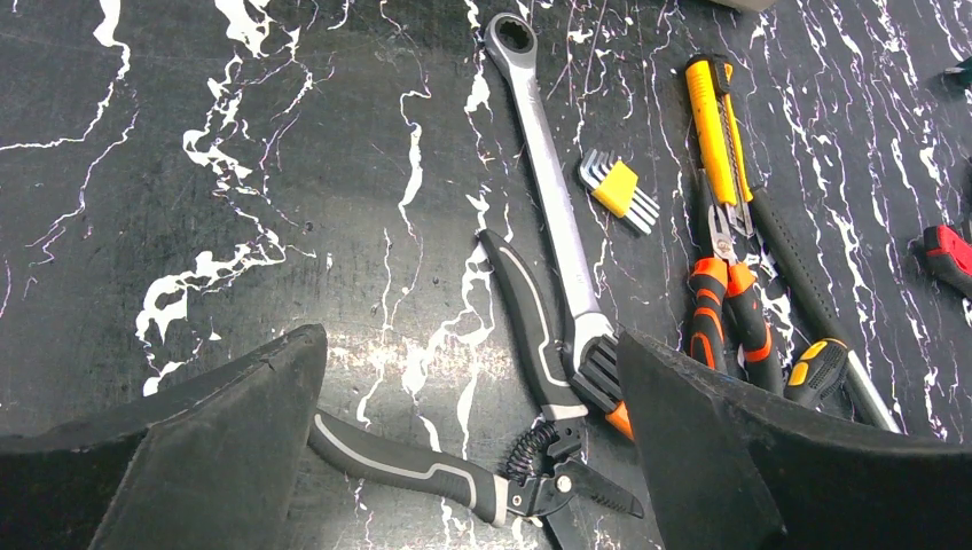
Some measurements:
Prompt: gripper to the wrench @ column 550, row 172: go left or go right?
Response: right

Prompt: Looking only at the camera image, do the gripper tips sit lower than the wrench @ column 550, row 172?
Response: yes

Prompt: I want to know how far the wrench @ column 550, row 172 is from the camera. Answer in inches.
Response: 11.0

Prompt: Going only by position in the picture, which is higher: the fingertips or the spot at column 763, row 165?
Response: the spot at column 763, row 165

